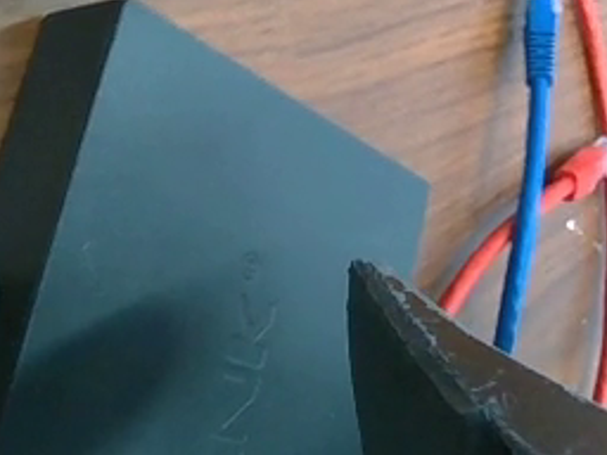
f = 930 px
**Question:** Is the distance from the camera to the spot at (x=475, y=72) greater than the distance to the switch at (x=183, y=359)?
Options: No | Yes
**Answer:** Yes

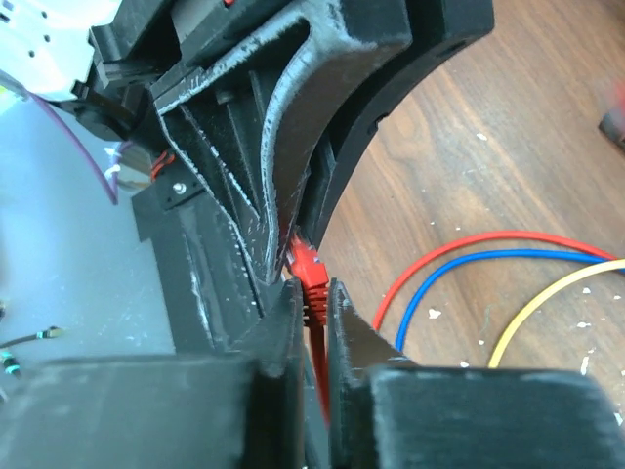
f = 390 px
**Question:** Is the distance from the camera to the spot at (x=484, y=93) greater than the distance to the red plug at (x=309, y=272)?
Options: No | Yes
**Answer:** Yes

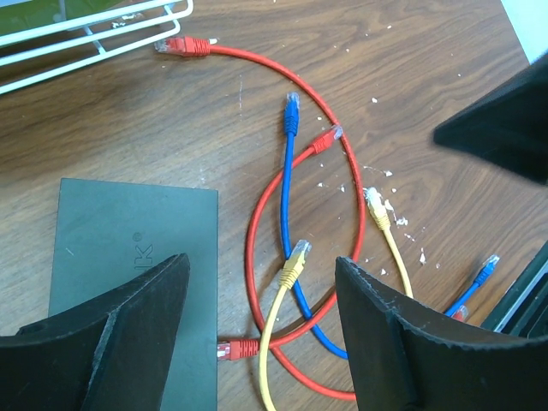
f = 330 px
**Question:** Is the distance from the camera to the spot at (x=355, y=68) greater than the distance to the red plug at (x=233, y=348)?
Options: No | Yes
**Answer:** Yes

